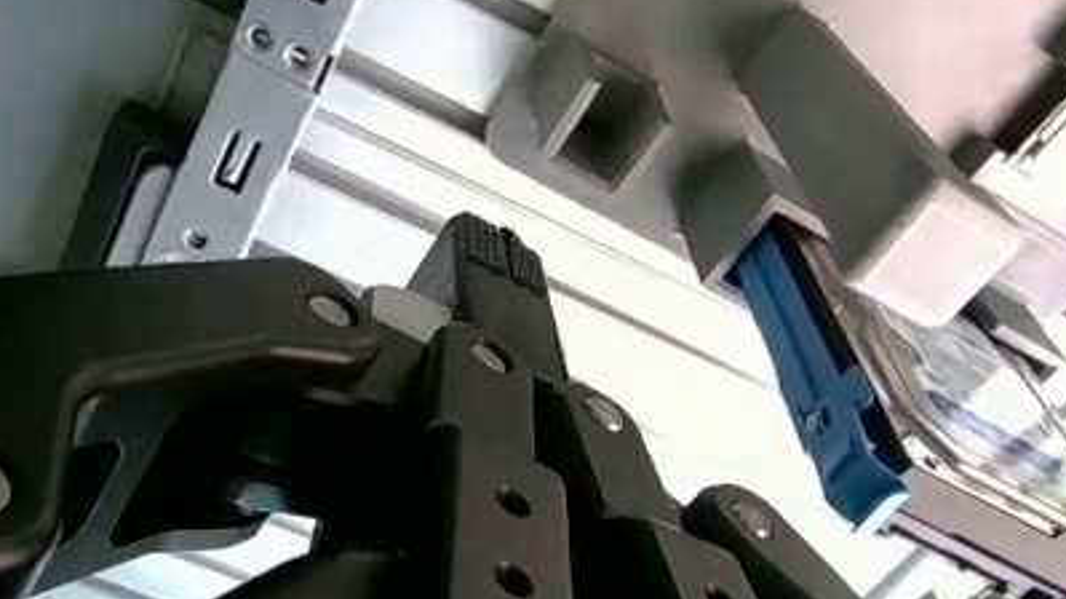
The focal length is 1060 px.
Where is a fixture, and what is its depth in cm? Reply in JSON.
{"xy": [848, 127], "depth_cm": 26.4}
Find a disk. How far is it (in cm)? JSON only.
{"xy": [965, 413], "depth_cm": 27.8}
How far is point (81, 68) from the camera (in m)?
0.19
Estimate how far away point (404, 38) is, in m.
0.35
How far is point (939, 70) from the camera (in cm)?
33.9
